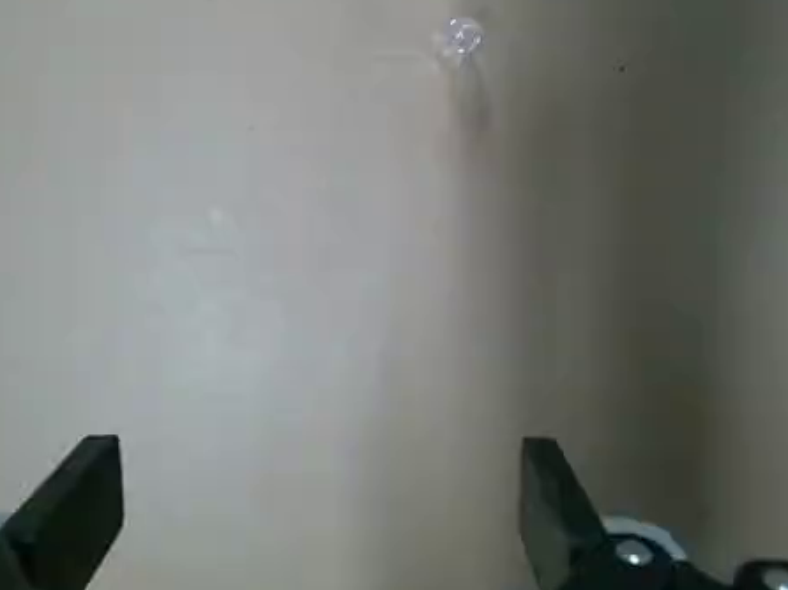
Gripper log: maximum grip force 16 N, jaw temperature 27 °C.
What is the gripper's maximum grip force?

The gripper's maximum grip force is 16 N.

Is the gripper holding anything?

No, there is nothing between the gripper's jaws.

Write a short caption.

Open black gripper over a pale surface

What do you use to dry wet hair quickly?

A hair dryer

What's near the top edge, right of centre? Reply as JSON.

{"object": "small clear, shiny object"}

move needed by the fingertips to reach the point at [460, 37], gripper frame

Right by 7.9 cm, then up by 14.9 cm, then forward by 41.2 cm

